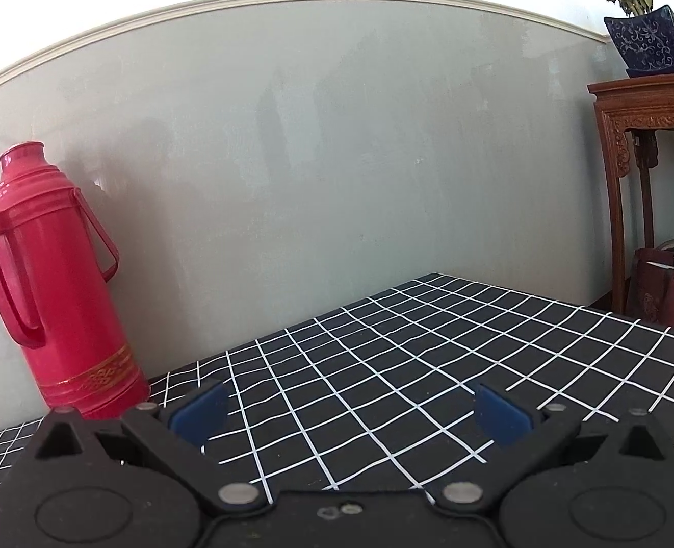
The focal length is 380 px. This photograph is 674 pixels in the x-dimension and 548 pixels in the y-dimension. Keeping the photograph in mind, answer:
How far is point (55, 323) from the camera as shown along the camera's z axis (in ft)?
1.107

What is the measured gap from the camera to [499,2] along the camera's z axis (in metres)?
0.690

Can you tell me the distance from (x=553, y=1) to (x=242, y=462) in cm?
129.3

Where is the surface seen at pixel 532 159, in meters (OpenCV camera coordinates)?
(0.437, -0.264, 0.750)

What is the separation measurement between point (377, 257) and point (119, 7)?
2.066 feet

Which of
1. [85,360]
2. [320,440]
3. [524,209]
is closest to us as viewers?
[320,440]

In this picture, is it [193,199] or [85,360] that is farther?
[193,199]

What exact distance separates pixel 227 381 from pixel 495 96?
743mm

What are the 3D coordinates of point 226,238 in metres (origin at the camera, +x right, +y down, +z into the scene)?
(-0.164, -0.054, 0.546)

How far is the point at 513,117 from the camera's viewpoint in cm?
72.0

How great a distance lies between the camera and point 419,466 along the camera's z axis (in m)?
0.235

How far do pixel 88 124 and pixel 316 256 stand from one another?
42.5 centimetres

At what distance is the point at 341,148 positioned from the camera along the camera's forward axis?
1.947 feet

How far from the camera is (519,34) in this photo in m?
0.711

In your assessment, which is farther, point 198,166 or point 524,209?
point 524,209

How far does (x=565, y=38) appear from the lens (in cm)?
78.0

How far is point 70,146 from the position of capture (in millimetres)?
441

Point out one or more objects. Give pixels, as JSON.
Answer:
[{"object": "potted plant", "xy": [644, 25]}]
